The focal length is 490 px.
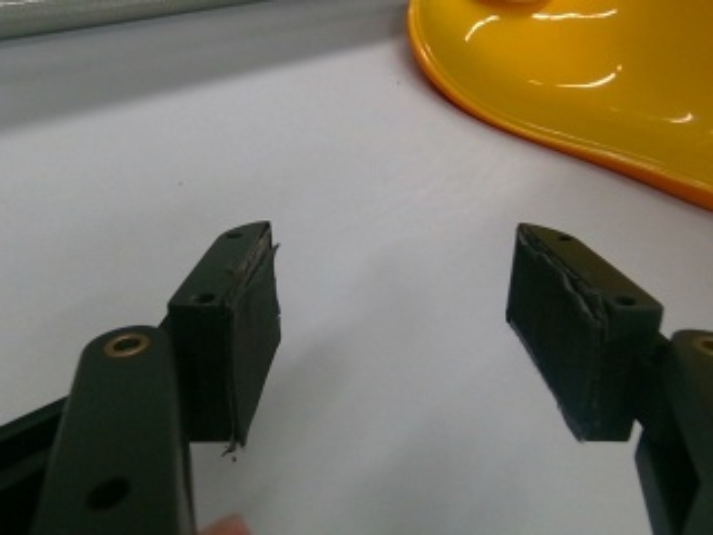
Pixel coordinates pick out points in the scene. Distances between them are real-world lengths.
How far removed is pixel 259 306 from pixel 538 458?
9.7cm

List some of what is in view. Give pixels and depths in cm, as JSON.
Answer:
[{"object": "boot", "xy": [651, 92], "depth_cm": 23.5}]

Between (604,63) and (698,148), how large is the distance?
61 mm

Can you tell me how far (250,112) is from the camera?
0.19 metres

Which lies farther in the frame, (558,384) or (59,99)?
(59,99)

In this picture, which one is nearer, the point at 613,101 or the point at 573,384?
the point at 573,384

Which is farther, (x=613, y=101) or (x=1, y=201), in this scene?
(x=613, y=101)

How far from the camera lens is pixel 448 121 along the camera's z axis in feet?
0.71

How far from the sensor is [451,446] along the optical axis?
0.13 meters

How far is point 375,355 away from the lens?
0.14m

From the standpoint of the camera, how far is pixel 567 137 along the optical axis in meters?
0.22

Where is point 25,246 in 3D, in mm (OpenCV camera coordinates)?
(-91, -6, 133)

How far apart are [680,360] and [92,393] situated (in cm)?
8.0

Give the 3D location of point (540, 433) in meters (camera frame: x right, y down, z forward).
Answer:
(0.054, 0.049, 0.142)

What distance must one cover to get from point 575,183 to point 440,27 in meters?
0.10

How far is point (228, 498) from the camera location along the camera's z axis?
11.2 cm

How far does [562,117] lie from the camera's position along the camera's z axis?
232 millimetres

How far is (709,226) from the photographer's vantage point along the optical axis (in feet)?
0.74
